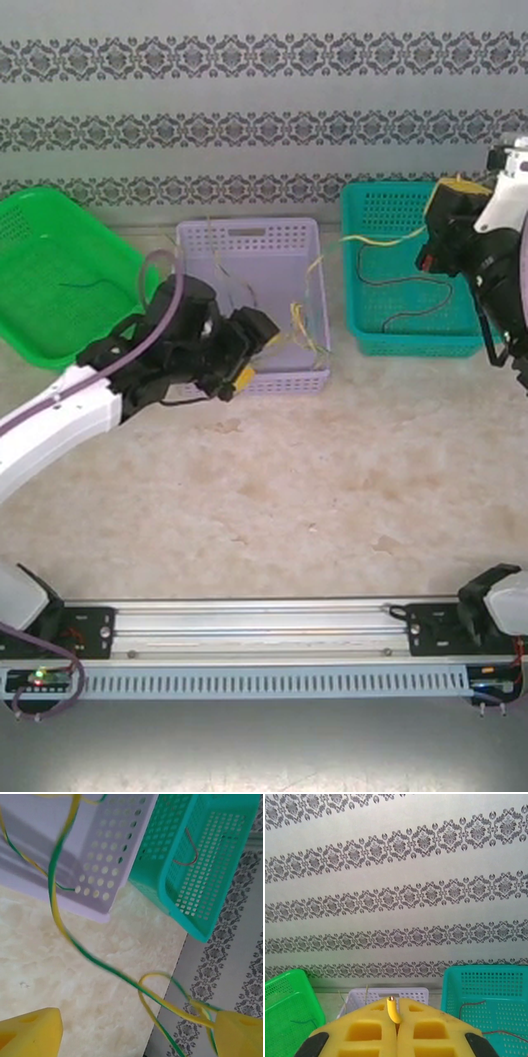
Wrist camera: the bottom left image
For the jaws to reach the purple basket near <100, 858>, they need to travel 1.8 in left, 1.4 in up and 8.4 in forward.
